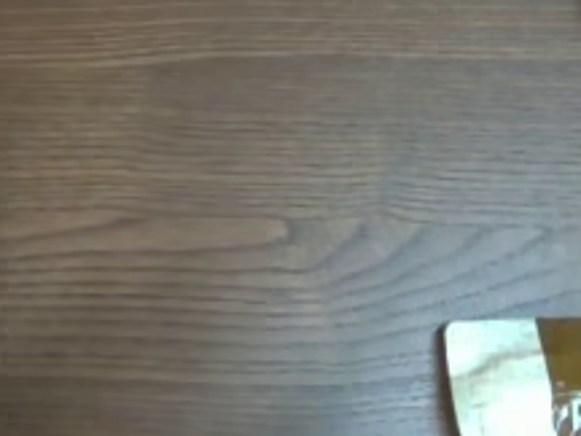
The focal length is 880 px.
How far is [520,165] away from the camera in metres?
0.450

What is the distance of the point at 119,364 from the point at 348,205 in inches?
5.45

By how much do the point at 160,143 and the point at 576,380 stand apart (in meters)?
0.233

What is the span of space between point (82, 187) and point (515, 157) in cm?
22.1

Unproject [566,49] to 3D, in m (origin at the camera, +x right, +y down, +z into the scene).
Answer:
(0.144, -0.087, 0.465)

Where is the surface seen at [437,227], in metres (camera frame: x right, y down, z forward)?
(0.073, 0.005, 0.442)

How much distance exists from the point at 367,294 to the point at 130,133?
14.7 cm

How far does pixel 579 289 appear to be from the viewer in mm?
436

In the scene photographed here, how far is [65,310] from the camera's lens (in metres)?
0.430

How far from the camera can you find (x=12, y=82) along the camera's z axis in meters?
0.458

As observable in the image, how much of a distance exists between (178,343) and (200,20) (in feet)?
0.559

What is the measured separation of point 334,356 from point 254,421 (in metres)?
0.050

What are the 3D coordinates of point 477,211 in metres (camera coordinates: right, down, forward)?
(0.094, -0.003, 0.444)

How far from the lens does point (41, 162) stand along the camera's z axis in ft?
1.469

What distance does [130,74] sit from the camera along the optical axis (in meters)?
0.459

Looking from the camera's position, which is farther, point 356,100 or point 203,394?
point 356,100

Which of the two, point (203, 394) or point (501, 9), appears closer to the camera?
point (203, 394)

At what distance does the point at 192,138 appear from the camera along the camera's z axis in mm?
452

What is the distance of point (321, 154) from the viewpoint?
0.450 metres

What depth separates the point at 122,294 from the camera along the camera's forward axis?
43.3cm
